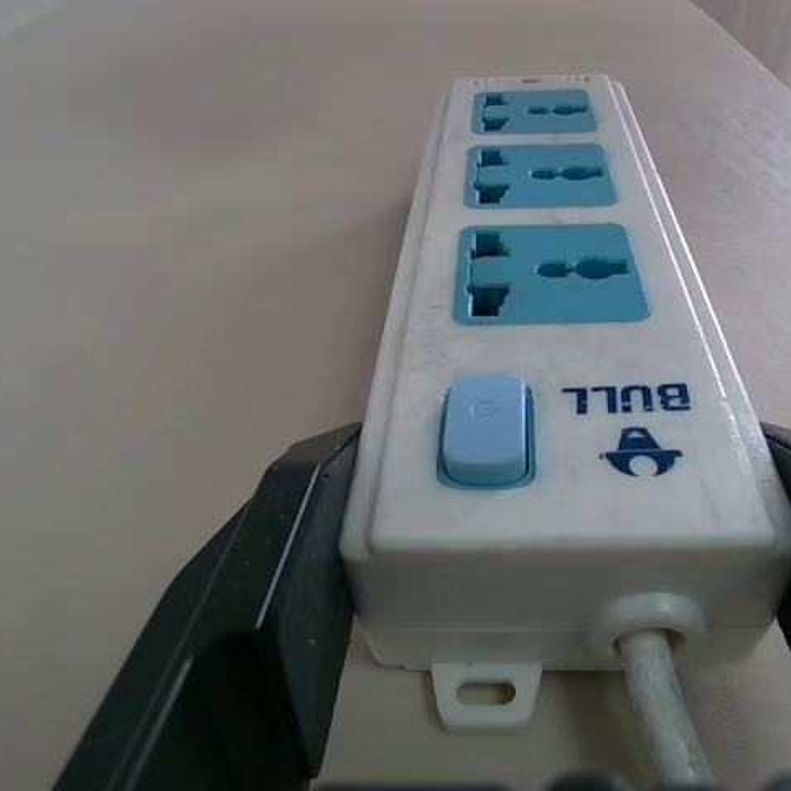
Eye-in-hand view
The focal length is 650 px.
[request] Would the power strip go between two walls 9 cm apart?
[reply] yes
